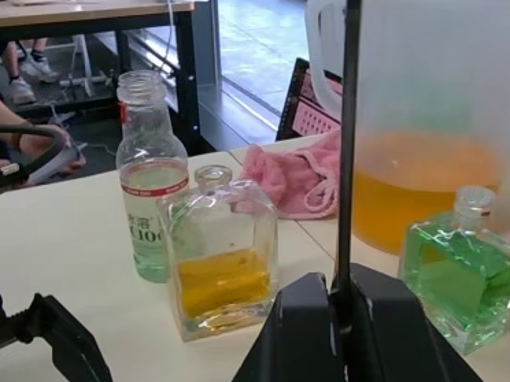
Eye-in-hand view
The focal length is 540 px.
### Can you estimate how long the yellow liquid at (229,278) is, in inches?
2.9 inches.

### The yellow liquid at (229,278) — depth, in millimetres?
451 millimetres.

